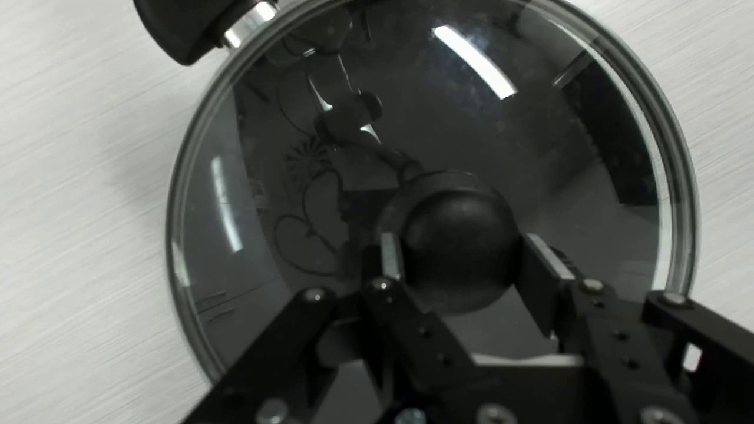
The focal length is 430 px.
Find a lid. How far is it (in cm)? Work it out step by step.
Pixel: (378, 93)
Opposite edges: (169, 207), (671, 113)
Size in pixels = √((671 − 169)² + (207 − 113)²) = 511 px
True size ≈ 24.4 cm
Distance from the camera = focal length × true size ÷ size in pixels = 430 × 24.4 ÷ 511 = 20.5 cm
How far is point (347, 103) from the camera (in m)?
0.206
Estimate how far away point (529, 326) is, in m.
0.214
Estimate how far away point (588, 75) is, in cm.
21.0
